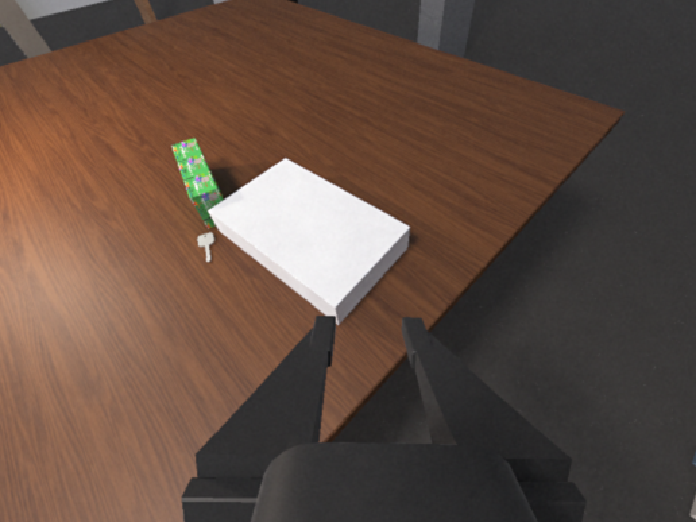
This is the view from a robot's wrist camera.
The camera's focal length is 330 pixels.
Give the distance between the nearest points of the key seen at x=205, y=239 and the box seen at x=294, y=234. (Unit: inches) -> 0.4
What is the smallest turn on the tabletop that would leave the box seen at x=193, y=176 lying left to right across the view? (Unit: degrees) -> 61
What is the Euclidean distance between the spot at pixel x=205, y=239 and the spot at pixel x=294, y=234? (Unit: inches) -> 6.4
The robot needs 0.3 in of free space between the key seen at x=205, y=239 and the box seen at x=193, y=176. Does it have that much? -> Yes.
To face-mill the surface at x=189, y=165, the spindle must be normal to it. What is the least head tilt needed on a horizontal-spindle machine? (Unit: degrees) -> 90
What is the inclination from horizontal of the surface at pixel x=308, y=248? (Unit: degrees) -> 0
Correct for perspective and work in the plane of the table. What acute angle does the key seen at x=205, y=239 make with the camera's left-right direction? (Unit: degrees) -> 70
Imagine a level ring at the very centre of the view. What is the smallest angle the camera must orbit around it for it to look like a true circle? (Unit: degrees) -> 35
